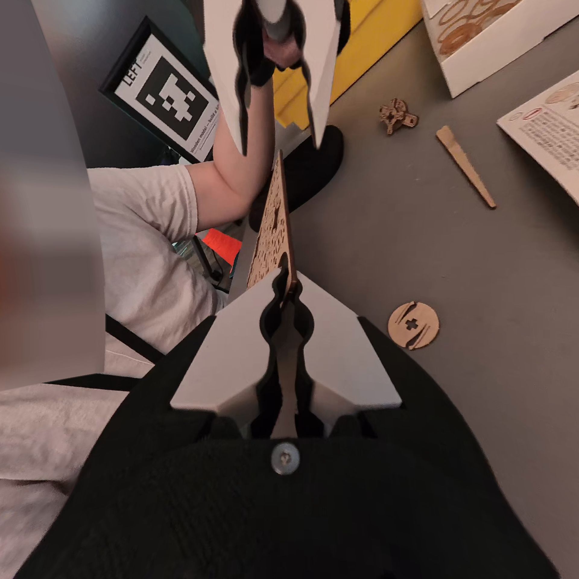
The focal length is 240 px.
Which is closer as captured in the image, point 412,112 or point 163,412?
point 163,412

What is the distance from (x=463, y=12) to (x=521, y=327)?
1.135 feet

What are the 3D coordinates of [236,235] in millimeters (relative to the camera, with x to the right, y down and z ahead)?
(-506, -517, 2335)

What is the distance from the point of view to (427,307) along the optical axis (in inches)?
6.07

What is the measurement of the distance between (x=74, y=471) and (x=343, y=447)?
34.0 cm

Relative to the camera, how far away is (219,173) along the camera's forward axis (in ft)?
1.313

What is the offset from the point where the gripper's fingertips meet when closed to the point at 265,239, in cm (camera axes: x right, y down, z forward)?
(-1.9, -2.9, 5.3)

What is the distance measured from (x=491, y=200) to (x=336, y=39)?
13.8 centimetres

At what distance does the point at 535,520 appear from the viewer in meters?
0.093

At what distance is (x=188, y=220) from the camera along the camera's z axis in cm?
39.8

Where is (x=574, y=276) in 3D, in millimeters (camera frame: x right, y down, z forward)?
(134, -6, 114)

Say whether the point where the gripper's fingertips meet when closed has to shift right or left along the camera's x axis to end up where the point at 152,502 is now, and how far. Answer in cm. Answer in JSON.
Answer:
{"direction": "left", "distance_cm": 2.3}

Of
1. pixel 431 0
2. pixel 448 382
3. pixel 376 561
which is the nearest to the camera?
pixel 376 561

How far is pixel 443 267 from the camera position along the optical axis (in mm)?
160

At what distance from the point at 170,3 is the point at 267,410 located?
1.540 meters

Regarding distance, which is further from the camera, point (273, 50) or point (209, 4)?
point (273, 50)

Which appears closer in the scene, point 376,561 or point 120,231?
point 376,561

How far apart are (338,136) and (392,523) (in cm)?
37.2

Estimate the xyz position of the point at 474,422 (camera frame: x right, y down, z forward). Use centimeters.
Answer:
(8.9, 6.4, 11.7)

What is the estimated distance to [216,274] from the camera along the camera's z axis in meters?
2.242

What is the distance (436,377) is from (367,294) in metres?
0.075

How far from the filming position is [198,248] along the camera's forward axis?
219.4 centimetres

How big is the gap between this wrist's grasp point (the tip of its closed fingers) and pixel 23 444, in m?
0.297

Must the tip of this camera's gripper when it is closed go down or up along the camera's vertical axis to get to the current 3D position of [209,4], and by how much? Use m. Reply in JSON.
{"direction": "up", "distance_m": 0.162}

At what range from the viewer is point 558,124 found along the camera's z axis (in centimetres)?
13.9

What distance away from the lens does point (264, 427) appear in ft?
0.674

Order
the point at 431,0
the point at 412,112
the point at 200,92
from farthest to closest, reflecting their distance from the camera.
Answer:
the point at 200,92 > the point at 431,0 > the point at 412,112
